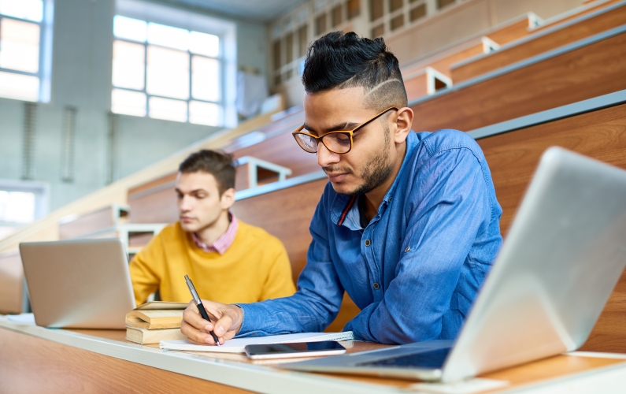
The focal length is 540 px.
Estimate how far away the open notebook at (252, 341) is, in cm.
76.0
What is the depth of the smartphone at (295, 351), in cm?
62.7
